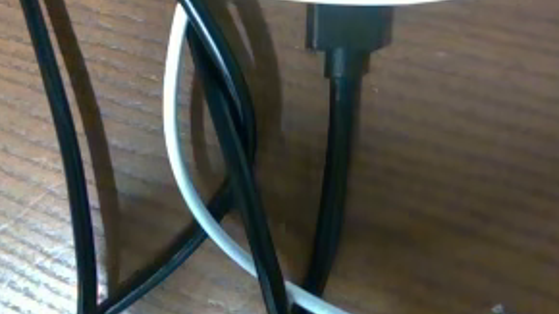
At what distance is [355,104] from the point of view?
0.138m

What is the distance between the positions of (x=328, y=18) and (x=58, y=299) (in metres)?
0.087

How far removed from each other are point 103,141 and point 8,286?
0.042 metres

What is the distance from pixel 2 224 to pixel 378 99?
0.091 metres

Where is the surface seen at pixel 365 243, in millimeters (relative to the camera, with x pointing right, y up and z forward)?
(17, -18, 135)

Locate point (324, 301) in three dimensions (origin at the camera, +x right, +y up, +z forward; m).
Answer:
(0.009, -0.030, 0.135)

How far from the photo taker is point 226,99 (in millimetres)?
133

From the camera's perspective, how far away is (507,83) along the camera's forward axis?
0.445ft

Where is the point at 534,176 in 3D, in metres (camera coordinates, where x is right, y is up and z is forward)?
(0.049, -0.004, 0.134)

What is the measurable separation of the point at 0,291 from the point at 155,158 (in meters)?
0.050

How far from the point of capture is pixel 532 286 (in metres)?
0.132

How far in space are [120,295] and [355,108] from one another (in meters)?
0.066

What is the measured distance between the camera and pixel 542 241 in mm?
133

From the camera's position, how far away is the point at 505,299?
0.435 ft

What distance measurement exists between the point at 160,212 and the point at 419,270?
0.055 metres

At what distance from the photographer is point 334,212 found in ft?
0.440

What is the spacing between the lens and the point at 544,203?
13.3 centimetres

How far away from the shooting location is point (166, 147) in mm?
140
